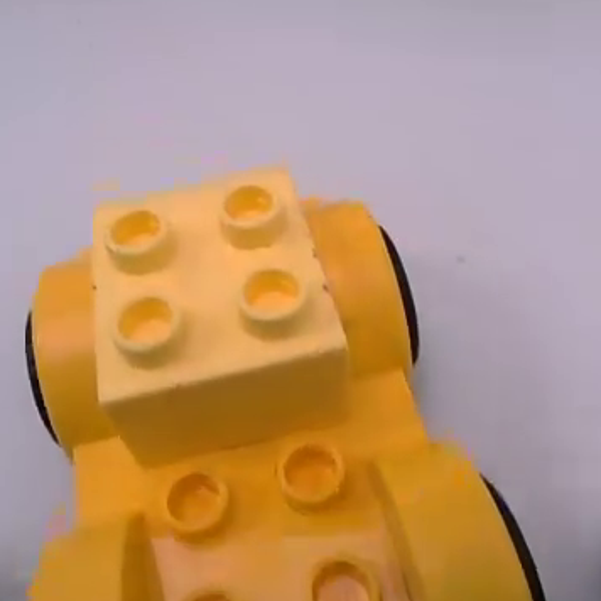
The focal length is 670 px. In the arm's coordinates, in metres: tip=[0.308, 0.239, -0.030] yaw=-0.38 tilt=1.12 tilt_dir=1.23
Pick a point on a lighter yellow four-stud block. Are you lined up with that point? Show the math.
Lighter yellow four-stud block: pixel (223, 301)
Where the gripper would land, going straight down: (288, 549)
Offset right in the image ≈ -0.005 m
Offset up in the image ≈ 0.024 m
Image right, in the arm's axes = (cos(yaw), sin(yaw)) = (cos(-0.38), sin(-0.38)) = (0.929, -0.371)
Image up, in the arm's axes = (-sin(yaw), cos(yaw)) = (0.371, 0.929)
Move = offset right · image right + offset up · image up = -0.005 · (0.929, -0.371) + 0.024 · (0.371, 0.929) = (0.004, 0.024) m
Goal = tip + move = (0.308, 0.239) + (0.004, 0.024) = (0.312, 0.263) m
Distance to move = √(0.004² + 0.024²) = 0.024 m
Lined up (within 0.02 m)? 0.024 ≥ 0.02, so no
